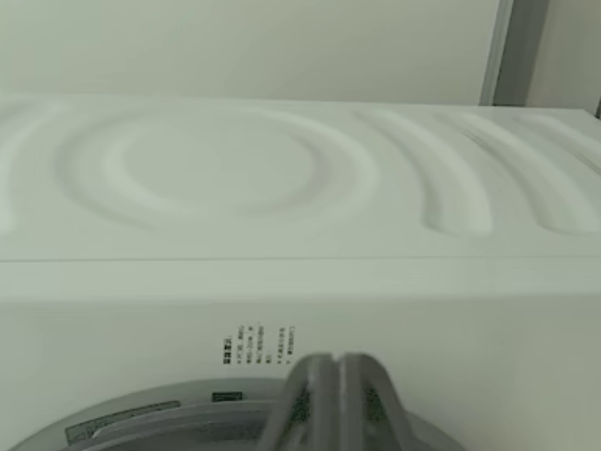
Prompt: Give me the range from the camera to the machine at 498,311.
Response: around 484 millimeters

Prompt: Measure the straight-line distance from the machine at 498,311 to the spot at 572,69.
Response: around 634 millimeters

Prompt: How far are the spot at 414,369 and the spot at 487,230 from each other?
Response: around 131 millimeters

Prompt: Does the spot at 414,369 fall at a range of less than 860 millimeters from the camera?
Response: yep

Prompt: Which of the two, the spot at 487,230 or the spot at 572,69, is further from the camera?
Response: the spot at 572,69

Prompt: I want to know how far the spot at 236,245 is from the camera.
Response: around 535 millimeters

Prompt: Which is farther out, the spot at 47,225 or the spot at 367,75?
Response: the spot at 367,75

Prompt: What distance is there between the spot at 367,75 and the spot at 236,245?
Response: around 523 millimeters

